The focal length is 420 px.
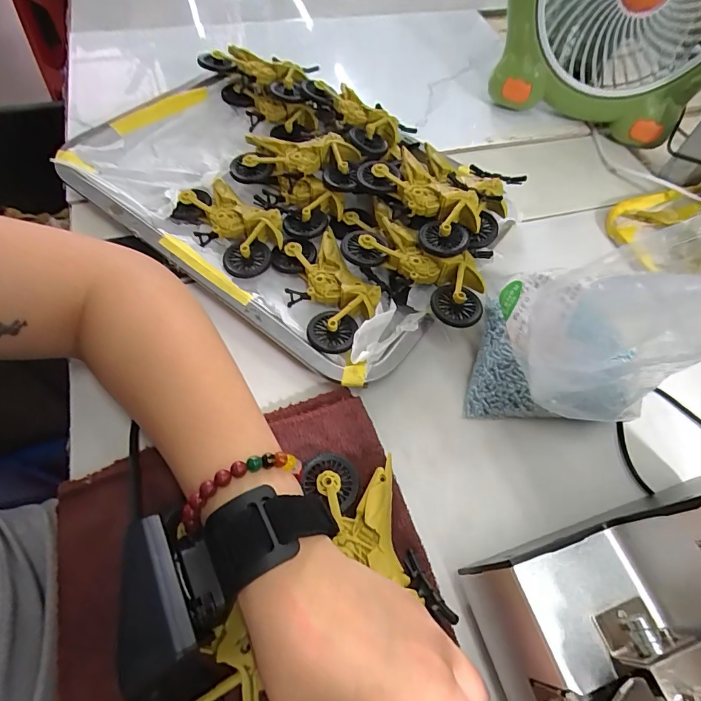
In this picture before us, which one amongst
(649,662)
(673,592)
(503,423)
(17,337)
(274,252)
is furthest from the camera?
(274,252)

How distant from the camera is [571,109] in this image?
19.29 inches

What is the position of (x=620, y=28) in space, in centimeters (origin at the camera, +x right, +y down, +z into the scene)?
(29.4, -35.0, 46.0)

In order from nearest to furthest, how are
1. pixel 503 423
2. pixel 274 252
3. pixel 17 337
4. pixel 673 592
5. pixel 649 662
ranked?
pixel 649 662, pixel 673 592, pixel 17 337, pixel 503 423, pixel 274 252

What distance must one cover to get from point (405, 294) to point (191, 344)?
16.1 cm

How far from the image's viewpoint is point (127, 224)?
1.082ft

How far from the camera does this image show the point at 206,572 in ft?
0.631

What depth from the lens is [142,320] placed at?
24.7 centimetres

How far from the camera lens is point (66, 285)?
9.51 inches

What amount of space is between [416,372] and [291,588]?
0.177 meters

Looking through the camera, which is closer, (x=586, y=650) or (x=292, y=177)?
(x=586, y=650)

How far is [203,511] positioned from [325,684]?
9.0 centimetres

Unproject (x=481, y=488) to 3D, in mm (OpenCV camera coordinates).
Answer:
(88, 92, 284)

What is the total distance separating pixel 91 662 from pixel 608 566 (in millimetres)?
251

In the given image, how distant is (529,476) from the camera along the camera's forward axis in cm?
28.9

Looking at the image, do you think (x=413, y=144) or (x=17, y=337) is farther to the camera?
(x=413, y=144)

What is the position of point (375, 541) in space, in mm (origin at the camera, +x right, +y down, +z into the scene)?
(14, 108, 239)

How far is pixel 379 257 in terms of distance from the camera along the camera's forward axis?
0.324m

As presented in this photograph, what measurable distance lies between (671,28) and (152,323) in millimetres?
580

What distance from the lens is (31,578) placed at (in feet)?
1.119

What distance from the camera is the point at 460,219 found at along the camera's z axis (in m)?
0.339

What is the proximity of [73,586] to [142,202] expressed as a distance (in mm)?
281

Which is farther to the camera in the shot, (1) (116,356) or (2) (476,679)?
(1) (116,356)
